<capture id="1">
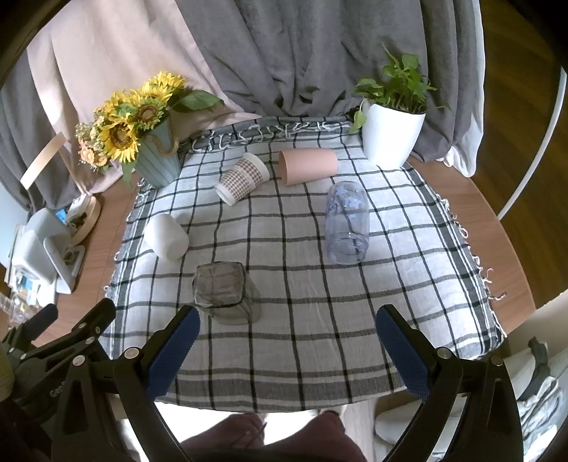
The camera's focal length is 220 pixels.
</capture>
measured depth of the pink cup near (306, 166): 15.3 inches
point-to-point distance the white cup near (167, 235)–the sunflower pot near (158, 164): 8.8 inches
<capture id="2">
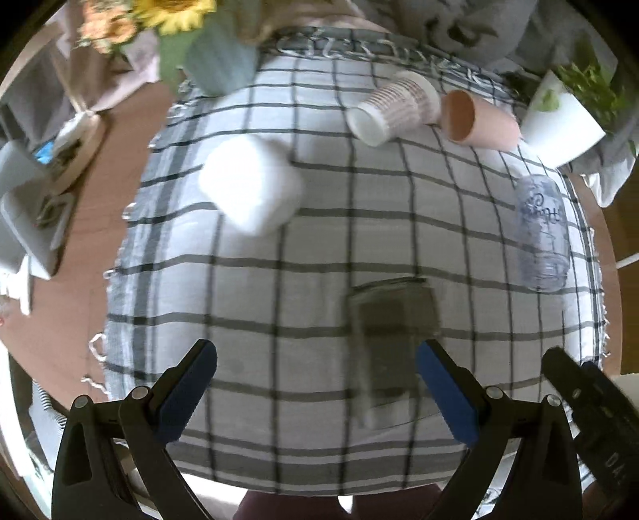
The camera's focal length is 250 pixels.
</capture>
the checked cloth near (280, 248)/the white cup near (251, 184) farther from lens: The checked cloth
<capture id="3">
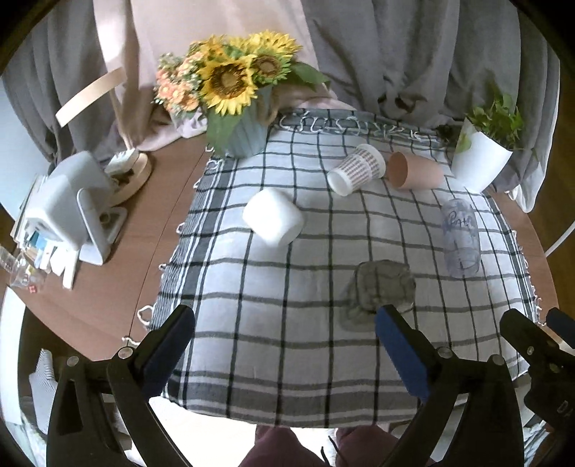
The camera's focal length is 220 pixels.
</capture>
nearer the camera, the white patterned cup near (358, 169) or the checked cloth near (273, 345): The checked cloth
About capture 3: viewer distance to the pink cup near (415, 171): 13.1 inches
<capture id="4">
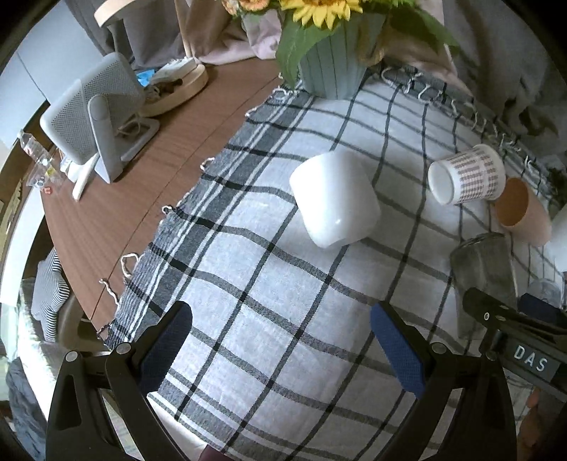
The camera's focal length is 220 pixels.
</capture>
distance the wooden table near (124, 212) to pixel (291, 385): 11.9 inches
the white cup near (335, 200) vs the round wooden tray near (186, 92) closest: The white cup
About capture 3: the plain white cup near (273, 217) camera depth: 11.2 inches
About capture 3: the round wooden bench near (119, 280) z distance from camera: 12.1 inches
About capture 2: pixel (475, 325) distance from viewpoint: 7.6 inches
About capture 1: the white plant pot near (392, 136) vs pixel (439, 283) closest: Pixel (439, 283)
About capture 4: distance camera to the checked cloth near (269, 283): 7.6 inches
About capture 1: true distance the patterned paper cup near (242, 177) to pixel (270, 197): 2.7 inches
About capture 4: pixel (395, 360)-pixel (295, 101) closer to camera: Pixel (395, 360)
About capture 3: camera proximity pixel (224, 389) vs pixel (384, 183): Pixel (224, 389)
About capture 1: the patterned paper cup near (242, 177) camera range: 15.1 inches
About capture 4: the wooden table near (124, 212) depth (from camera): 9.9 inches
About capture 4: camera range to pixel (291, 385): 6.3 inches
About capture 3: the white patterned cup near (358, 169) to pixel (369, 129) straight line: 9.5 inches
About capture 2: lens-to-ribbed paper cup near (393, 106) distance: 7.7 inches
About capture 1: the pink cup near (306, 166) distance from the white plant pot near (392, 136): 7.6 inches
